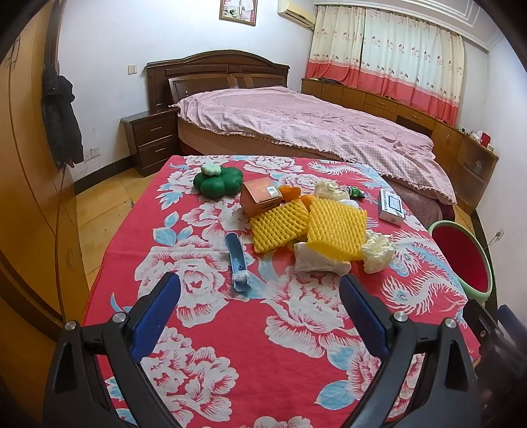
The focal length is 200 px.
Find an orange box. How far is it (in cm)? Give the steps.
Pixel: (259, 197)
Edges: (252, 180), (266, 210)
Apparent span = sqrt((266 - 252)^2 + (210 - 180)^2) = 33 px
Physical span ≈ 4.8 cm
Depth = focal length * physical span / apparent span = 200 * 4.8 / 33 = 29.1 cm
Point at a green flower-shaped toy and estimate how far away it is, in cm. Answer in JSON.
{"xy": [216, 181], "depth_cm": 34.1}
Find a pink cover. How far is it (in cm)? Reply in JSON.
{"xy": [295, 125], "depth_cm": 98.3}
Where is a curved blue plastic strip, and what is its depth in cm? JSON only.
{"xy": [233, 243], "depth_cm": 24.5}
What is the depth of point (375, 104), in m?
2.292
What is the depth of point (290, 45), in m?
2.237
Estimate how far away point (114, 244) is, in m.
0.250
